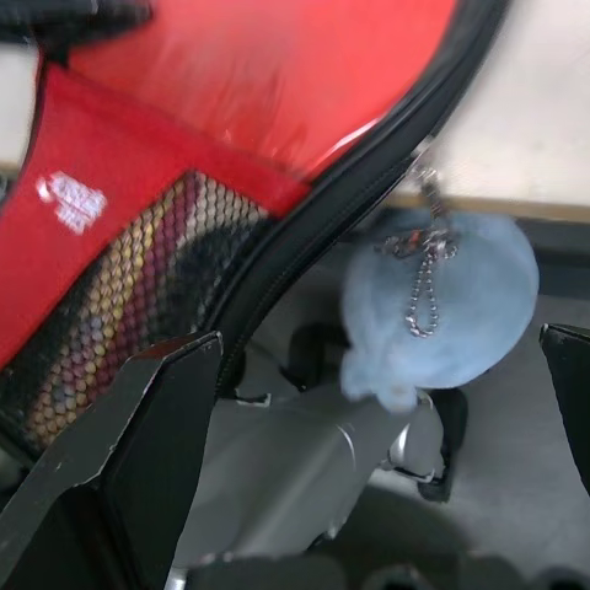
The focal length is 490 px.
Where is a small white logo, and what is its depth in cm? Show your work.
Location: (81, 203)
Endpoints: (55, 214), (80, 183)
Apparent size = sqrt((80 - 55)^2 + (214 - 183)^2) = 40 px
True size: about 1.4 cm
Depth = focal length * true size / apparent size = 490 * 1.4 / 40 = 17.1 cm
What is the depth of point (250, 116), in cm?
15.5
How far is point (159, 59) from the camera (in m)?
0.172
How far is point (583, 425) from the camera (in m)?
0.086
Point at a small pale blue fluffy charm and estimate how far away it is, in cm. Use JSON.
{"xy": [428, 332], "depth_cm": 18.7}
